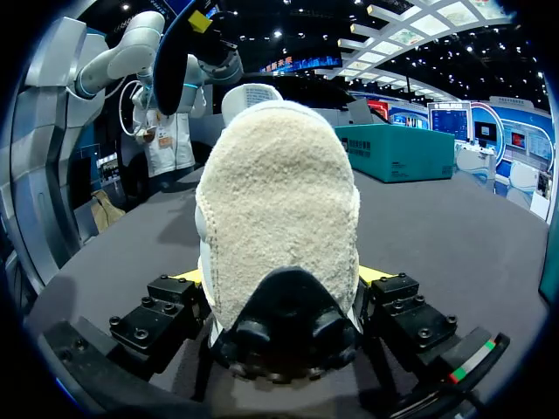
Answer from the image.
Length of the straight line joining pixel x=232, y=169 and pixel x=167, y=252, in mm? Around 188 millimetres
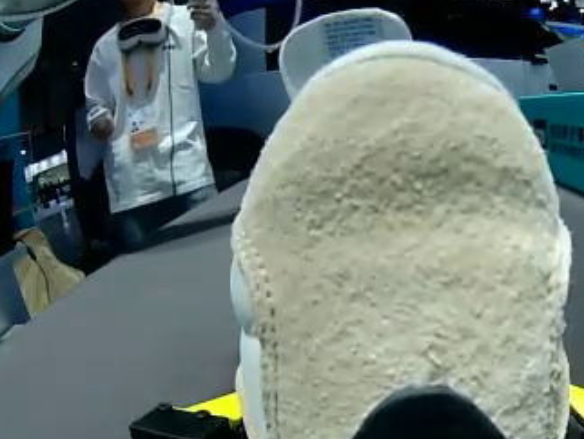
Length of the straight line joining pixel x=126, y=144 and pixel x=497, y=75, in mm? Around 2296 millimetres
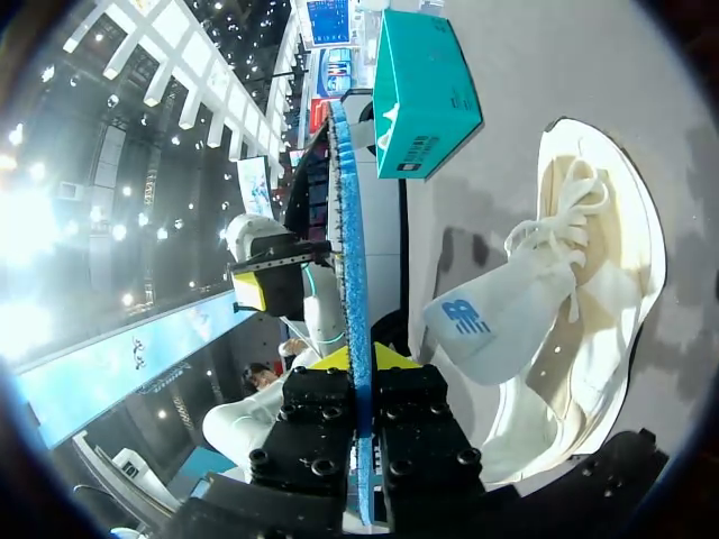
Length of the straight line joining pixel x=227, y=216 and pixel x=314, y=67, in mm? Around 5371 millimetres
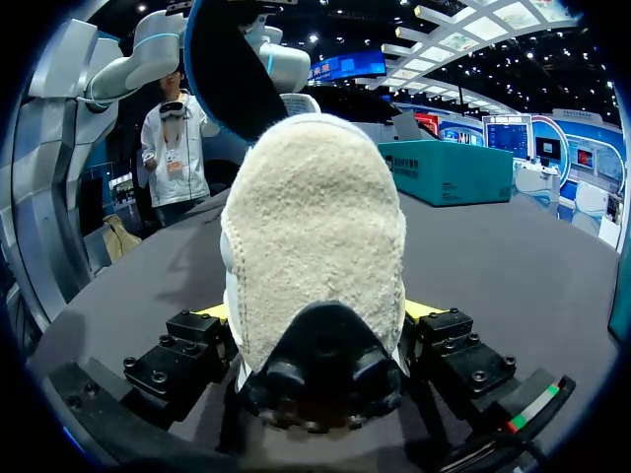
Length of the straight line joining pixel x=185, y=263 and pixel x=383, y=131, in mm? Around 2748 millimetres
